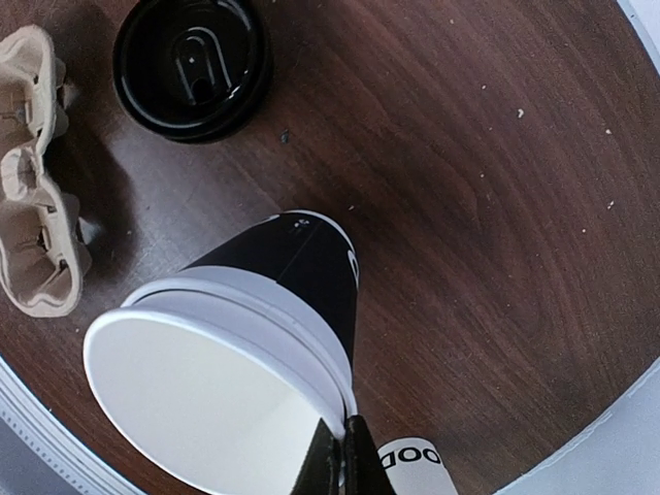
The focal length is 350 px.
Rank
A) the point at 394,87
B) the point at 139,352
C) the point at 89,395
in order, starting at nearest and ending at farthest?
the point at 139,352 < the point at 394,87 < the point at 89,395

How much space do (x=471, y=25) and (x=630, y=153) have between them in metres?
0.170

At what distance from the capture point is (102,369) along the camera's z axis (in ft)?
0.293

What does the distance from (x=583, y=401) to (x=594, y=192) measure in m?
0.216

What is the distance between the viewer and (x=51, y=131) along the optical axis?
0.167 meters

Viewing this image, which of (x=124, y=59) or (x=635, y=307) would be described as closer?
(x=124, y=59)

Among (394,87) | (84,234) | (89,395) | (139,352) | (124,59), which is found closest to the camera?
(139,352)

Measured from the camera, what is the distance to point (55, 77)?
159 millimetres

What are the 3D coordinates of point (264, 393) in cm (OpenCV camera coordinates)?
(-2.1, 4.5, 9.9)

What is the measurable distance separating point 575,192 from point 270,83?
22.9cm

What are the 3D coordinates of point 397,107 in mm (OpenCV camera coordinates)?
(39, -87, 208)

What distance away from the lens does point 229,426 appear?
0.102m

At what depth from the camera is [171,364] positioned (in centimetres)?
9.7

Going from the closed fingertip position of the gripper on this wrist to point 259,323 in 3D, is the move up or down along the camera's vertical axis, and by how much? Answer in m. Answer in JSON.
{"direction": "up", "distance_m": 0.036}

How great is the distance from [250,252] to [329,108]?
12.8 cm

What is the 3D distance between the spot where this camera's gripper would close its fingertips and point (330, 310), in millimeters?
39

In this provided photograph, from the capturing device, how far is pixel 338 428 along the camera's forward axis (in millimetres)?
79

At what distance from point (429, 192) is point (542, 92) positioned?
11.5cm

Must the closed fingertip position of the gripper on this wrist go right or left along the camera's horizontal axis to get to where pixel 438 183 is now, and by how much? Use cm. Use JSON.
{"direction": "right", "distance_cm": 6.6}

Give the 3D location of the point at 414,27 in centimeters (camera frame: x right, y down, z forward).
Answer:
(5.1, -14.1, 19.3)

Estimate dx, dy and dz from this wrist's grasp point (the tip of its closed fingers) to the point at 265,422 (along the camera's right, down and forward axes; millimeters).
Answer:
(-24, 2, 9)

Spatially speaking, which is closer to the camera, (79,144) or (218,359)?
(218,359)

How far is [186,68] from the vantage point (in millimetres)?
168

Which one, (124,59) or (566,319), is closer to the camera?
(124,59)

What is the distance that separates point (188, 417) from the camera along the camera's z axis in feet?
0.333

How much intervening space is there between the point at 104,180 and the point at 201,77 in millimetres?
117

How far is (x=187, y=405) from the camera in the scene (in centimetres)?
10.1
